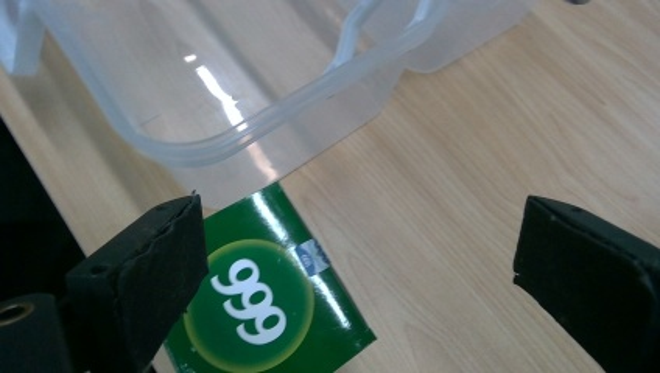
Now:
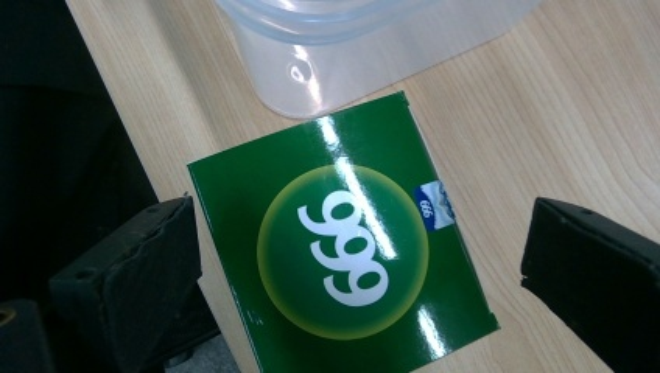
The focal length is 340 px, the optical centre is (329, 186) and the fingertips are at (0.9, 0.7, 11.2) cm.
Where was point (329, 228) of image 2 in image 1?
[236, 288]
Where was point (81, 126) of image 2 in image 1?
[38, 250]
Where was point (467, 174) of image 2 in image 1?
[369, 227]
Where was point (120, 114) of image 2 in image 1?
[73, 232]
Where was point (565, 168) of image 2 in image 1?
[446, 207]
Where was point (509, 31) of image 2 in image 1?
[380, 113]
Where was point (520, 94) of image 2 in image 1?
[398, 157]
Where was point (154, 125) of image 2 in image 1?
[104, 235]
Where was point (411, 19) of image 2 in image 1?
[302, 116]
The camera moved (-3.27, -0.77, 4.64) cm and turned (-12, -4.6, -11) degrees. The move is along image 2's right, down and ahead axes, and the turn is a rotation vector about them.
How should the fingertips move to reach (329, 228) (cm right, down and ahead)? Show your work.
Match in image 1: (236, 288)
Lens distortion: small
Corrected for the turn = (236, 288) rotated by (12, 4.6, 11) degrees = (257, 197)
Parallax in x = 257 − 329 = -72 px
Pixels from centre = 257 − 329 = -72 px
Depth = (focal length × move right − pixels from centre × move ahead) ÷ parallax = (340 × (-3.27) − (-72) × 4.64) ÷ (-72) = (-1111.8 − (-334.08)) ÷ (-72) = -777.72 ÷ (-72) = 10.8 cm
Right of the camera = (x − centre x) × depth ÷ focal length = (329 − 329) × 10.8 ÷ 340 = 0.0 cm
Down from the camera = (y − centre y) × depth ÷ focal length = (228 − 186) × 10.8 ÷ 340 = 1.3 cm
From the fingertips = (right, down, depth) − fingertips = (0.0, 1.3, 10.8) − (0.9, 0.7, 11.2) = (-0.9, 0.6, -0.4) cm
If I closed now, would that point be between the fingertips? yes
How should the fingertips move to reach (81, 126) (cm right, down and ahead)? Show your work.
Match in image 1: (38, 250)
Lens distortion: small
Corrected for the turn = (38, 250) rotated by (12, 4.6, 11) degrees = (83, 126)
Parallax in x = 83 − 81 = 2 px, too small to triangulate
Depth by eye ≈ 21.0 cm
Right of the camera ≈ -15.5 cm
Down from the camera ≈ -3.7 cm
From the fingertips = (right, down, depth) − fingertips = (-15.5, -3.7, 21.0) − (0.9, 0.7, 11.2) = (-16.4, -4.4, 9.8) cm
If I closed now, would that point be between the fingertips? no
